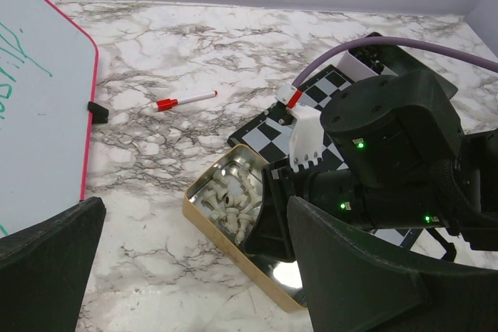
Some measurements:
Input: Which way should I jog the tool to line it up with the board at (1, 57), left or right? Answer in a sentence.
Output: I'm going with left.
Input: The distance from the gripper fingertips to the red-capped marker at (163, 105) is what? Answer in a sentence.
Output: That's about 35.1 centimeters.
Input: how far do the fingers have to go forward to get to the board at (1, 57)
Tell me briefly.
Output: 22.5 centimeters from the fingertips.
